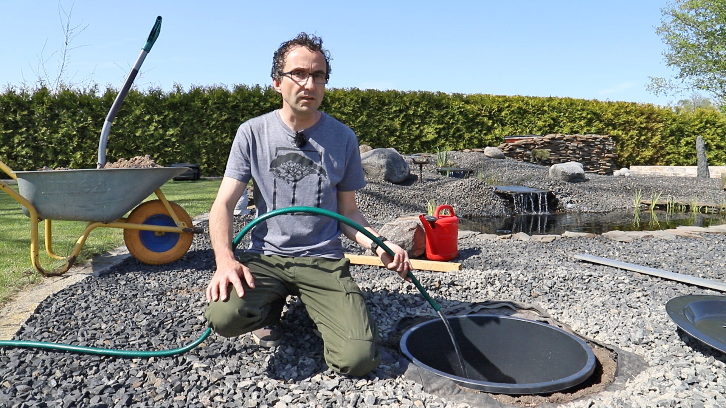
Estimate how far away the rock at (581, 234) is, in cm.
447.3
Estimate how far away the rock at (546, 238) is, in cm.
430.5
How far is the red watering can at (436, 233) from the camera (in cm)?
338.5
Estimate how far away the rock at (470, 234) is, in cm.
445.7
